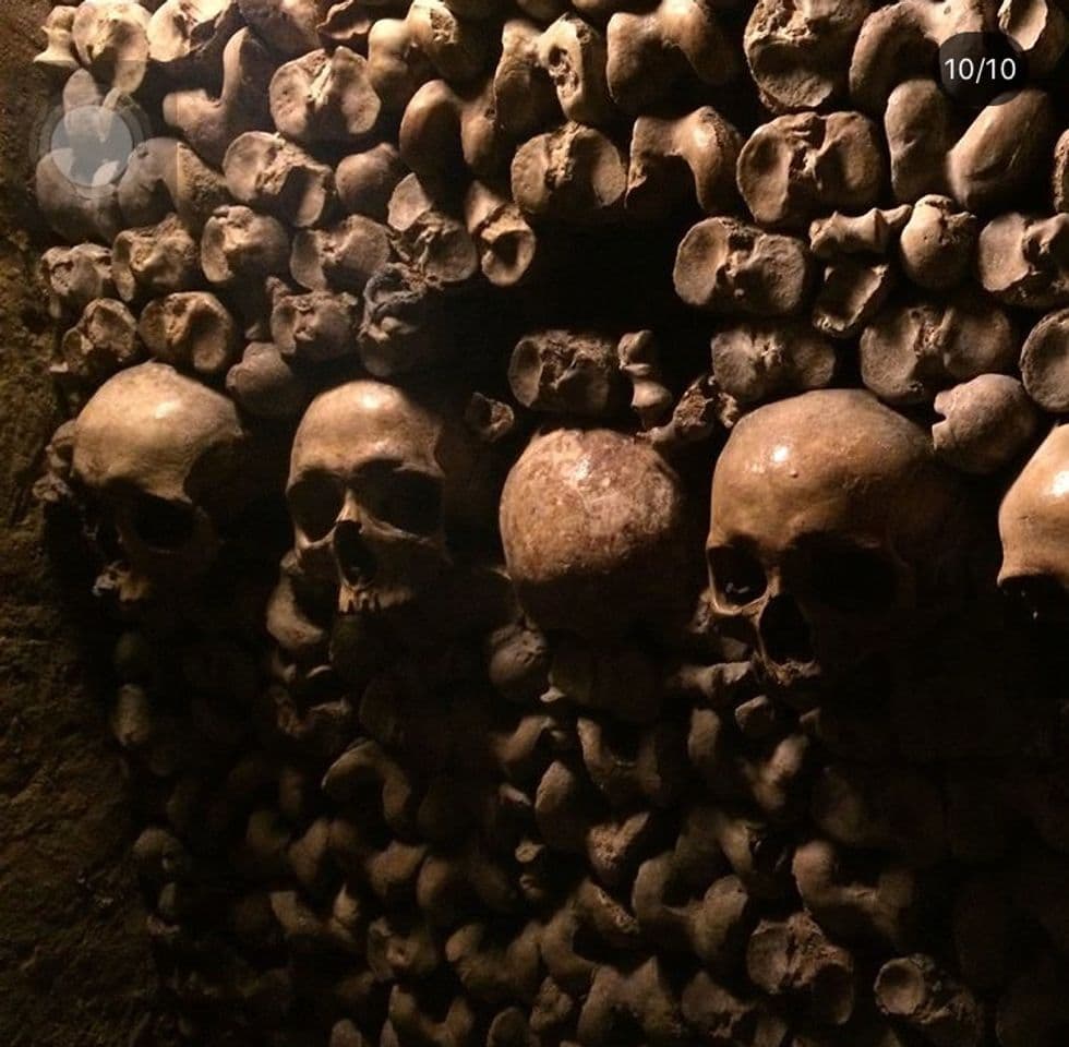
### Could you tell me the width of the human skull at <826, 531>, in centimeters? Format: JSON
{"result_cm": 13.6}

